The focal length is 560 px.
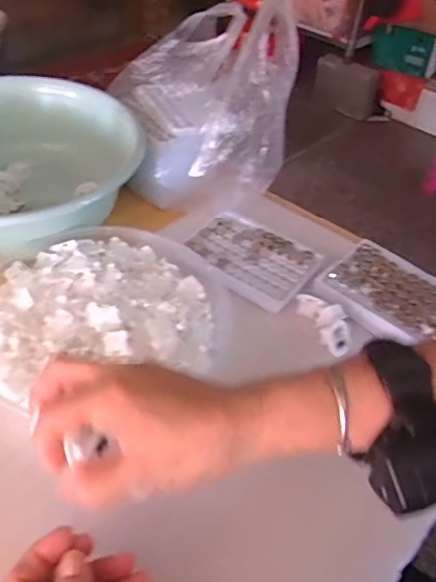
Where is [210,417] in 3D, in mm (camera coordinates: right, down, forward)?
(-5, 68, 303)

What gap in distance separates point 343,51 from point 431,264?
1.11m

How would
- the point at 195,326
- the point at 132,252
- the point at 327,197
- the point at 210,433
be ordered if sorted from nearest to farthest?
the point at 210,433
the point at 195,326
the point at 132,252
the point at 327,197

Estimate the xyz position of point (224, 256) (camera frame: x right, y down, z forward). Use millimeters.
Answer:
(6, -36, 583)

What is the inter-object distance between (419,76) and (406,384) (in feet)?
7.63

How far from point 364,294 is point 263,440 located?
0.926ft

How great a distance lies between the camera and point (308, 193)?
221.6cm

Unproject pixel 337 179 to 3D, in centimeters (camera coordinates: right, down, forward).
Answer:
(42.8, -40.8, 205.4)

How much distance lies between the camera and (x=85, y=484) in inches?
11.98

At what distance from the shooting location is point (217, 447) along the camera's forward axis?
0.30 meters

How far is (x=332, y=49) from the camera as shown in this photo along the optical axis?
241.6 cm

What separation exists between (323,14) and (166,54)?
1.93 meters

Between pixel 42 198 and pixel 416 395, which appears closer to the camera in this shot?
pixel 416 395

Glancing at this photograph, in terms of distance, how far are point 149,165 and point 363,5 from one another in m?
1.92

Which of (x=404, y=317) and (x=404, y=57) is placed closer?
(x=404, y=317)

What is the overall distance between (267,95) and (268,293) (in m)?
0.20

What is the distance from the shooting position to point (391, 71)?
2349 millimetres

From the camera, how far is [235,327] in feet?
1.71

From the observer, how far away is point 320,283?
1.800ft

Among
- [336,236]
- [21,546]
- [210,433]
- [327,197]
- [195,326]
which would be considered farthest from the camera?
[327,197]

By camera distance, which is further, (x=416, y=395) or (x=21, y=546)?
(x=21, y=546)

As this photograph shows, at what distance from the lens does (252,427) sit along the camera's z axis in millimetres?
306

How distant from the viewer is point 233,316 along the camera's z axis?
1.734 ft
